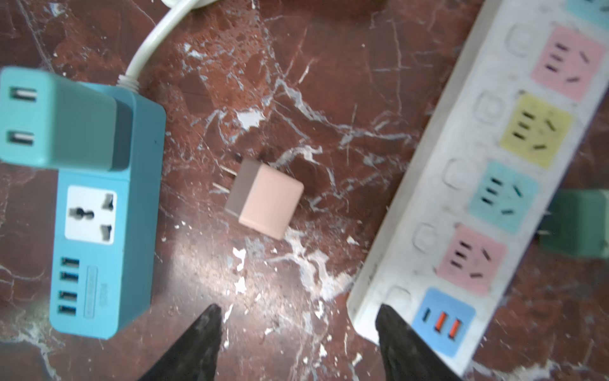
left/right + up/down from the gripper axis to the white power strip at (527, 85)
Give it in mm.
143 mm right and 83 mm up.

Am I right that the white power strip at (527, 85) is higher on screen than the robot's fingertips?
Yes.

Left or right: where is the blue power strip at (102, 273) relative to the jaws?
Left.

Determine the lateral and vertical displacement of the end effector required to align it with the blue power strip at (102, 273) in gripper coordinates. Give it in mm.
131 mm left and 25 mm down.

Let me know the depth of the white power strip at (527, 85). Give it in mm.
131 mm.

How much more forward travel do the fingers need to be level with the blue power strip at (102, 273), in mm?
47 mm.

